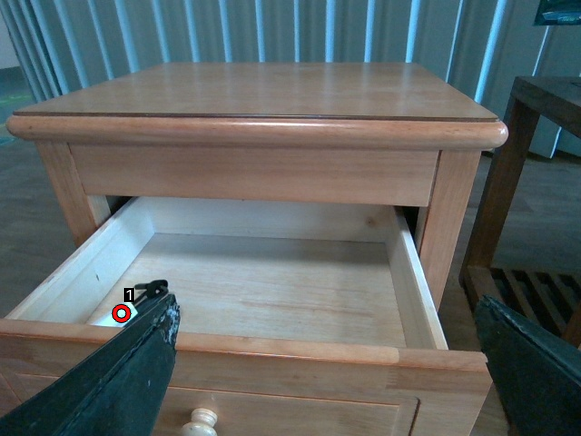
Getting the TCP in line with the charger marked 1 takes 169 mm to the left and 175 mm down.
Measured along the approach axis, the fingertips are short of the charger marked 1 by 174 mm.
